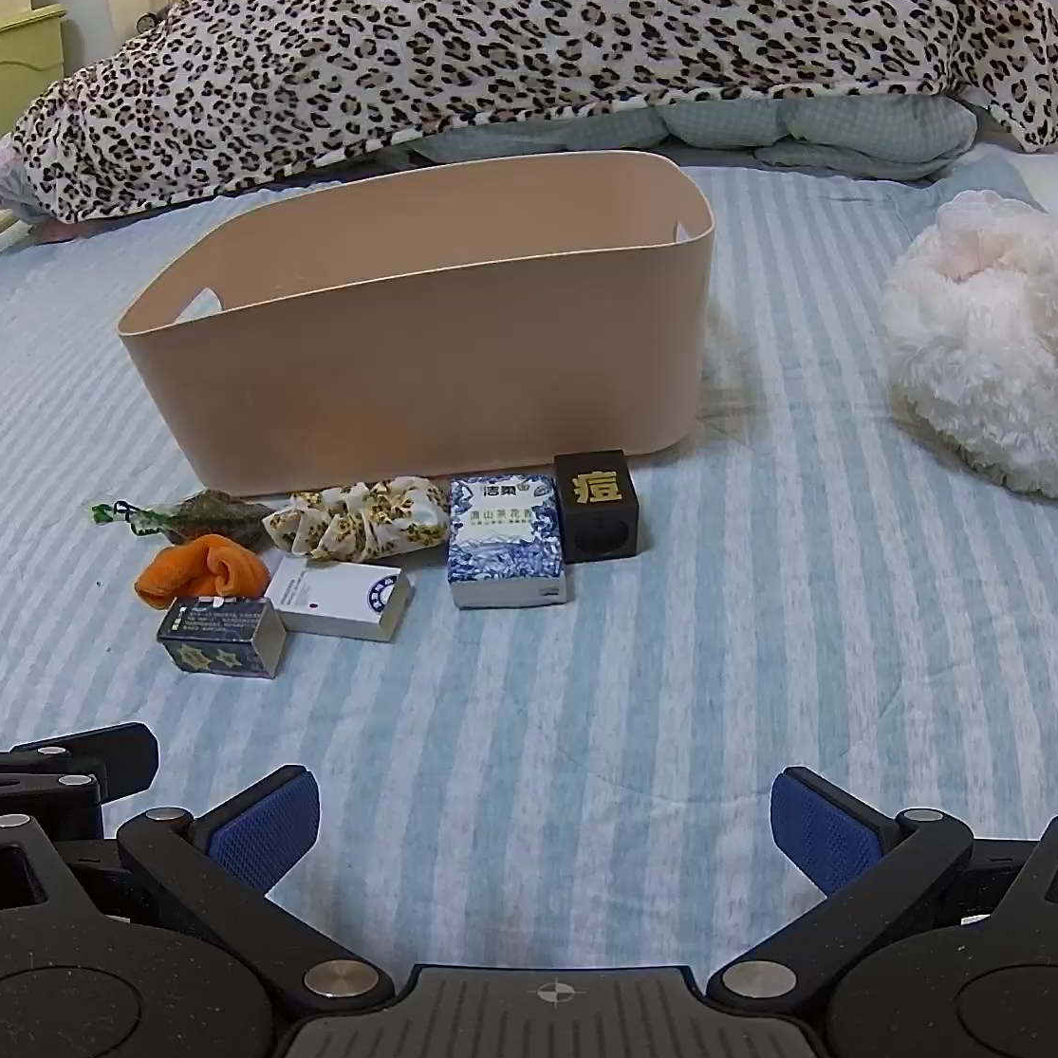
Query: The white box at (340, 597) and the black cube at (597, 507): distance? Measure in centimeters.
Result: ~11.3 centimeters.
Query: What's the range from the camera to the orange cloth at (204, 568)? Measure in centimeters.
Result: ~28.7 centimeters.
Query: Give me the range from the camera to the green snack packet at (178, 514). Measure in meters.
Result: ~0.286 meters.
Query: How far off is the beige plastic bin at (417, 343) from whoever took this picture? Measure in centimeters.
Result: ~28.0 centimeters.
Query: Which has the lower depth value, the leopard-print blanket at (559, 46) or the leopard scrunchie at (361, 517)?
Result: The leopard scrunchie.
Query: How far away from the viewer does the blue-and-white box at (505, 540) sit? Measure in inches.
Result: ~11.4 inches.
